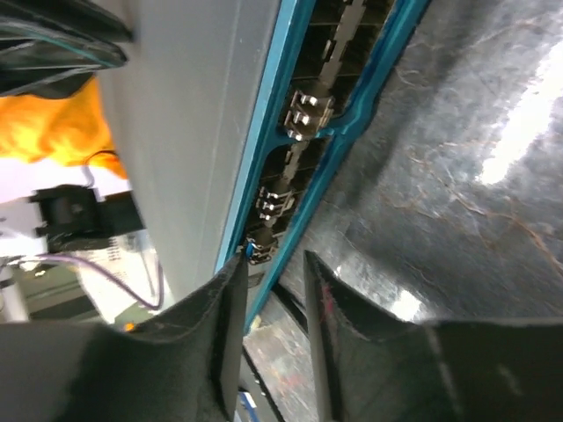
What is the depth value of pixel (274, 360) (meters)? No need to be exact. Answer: 0.26 m
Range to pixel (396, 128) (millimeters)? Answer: 111 mm
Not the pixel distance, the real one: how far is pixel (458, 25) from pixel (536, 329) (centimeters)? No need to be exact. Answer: 8 cm
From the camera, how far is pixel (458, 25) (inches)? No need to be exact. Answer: 3 in
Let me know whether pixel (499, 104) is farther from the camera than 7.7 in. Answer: No
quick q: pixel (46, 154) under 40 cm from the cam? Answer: No
